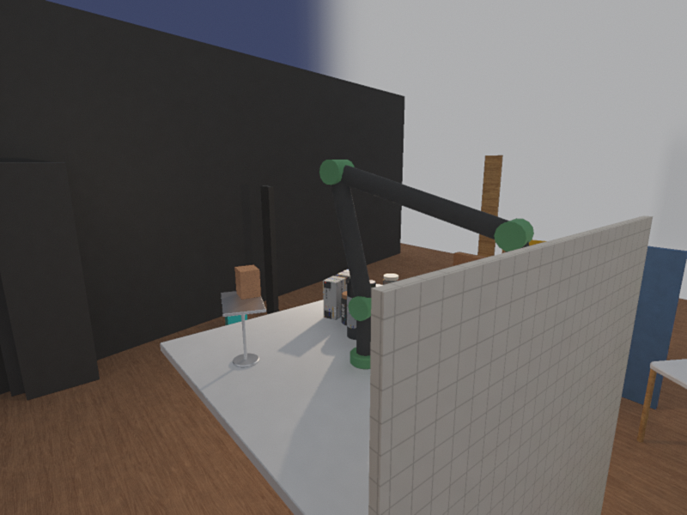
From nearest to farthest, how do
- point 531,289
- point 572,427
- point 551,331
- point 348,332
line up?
point 531,289, point 551,331, point 572,427, point 348,332

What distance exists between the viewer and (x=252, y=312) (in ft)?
3.578

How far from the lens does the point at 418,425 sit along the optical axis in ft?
1.702

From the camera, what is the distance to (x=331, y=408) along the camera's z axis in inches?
38.73

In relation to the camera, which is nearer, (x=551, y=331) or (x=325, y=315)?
(x=551, y=331)

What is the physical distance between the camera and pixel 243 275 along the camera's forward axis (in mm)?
1167

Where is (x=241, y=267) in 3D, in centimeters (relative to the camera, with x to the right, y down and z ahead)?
(-31.0, 3.0, 121.2)

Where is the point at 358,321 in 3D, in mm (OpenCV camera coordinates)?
(44, 187, 1161)

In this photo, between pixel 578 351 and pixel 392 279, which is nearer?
pixel 578 351

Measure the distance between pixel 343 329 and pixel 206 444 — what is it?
1265mm

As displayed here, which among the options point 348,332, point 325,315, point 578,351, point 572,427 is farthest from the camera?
point 325,315

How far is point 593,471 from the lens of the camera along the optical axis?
1.111 m

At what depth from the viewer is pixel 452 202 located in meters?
0.988

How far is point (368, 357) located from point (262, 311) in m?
0.339

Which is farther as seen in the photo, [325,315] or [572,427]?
[325,315]

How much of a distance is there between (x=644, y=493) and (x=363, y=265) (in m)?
1.824

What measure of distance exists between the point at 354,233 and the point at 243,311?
37.6 cm

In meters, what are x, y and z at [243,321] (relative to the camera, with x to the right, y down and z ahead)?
(-0.298, 0.191, 1.184)

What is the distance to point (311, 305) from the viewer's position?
170.4 centimetres

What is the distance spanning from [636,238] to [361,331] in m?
0.746

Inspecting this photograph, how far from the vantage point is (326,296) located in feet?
5.040

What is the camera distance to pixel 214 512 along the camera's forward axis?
1.729 m

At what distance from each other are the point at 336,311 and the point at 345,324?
2.93 inches
